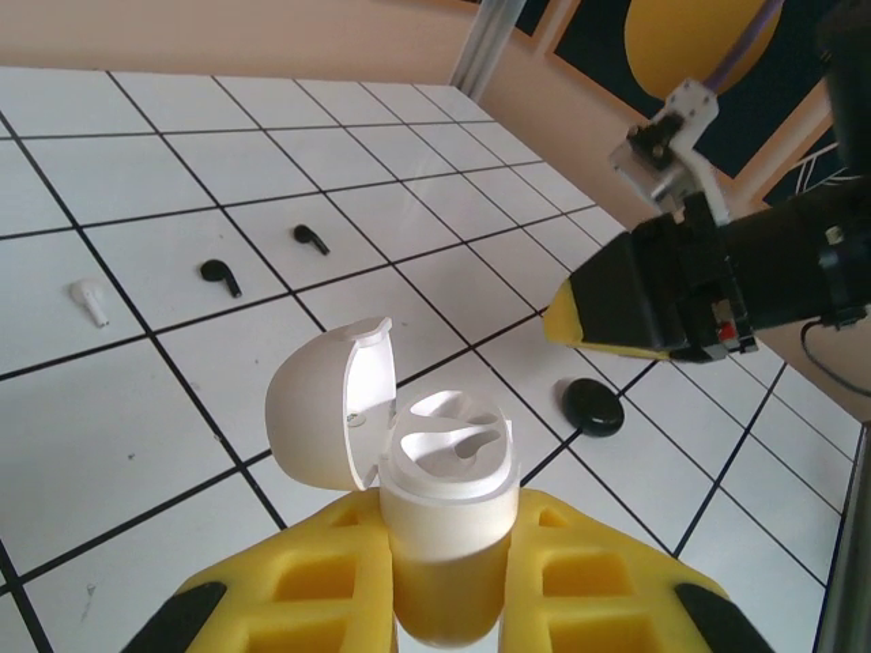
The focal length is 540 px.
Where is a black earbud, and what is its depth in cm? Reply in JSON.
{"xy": [212, 271], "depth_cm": 35.8}
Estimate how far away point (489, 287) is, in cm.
48.7
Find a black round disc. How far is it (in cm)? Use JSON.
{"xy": [591, 404], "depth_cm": 40.4}
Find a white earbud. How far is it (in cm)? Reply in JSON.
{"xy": [86, 291], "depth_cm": 30.8}
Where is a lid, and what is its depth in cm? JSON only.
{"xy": [331, 395], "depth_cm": 8.6}
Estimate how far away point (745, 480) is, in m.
0.44
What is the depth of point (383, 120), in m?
0.64
